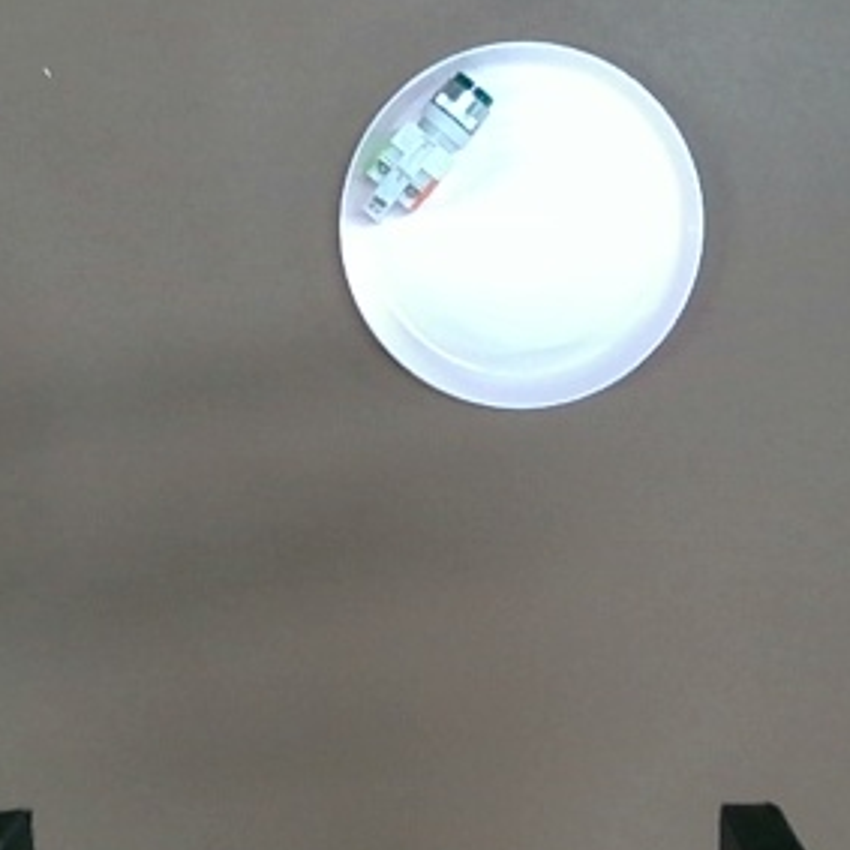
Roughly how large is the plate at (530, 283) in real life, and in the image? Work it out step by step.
Real span ≈ 18.4 cm
Opposite edges: (521, 43), (521, 406)
Apparent span = 406 − 43 = 363 px
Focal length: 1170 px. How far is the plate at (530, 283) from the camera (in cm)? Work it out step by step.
Distance = focal length × real span ÷ apparent span = 1170 × 18.4 ÷ 363 = 59.3 cm
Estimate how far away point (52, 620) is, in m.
0.654
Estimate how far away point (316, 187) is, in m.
0.605
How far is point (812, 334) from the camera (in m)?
0.609
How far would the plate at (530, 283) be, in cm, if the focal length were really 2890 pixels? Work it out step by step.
Distance = focal length × real span ÷ apparent span = 2890 × 18.4 ÷ 363 = 146.5 cm
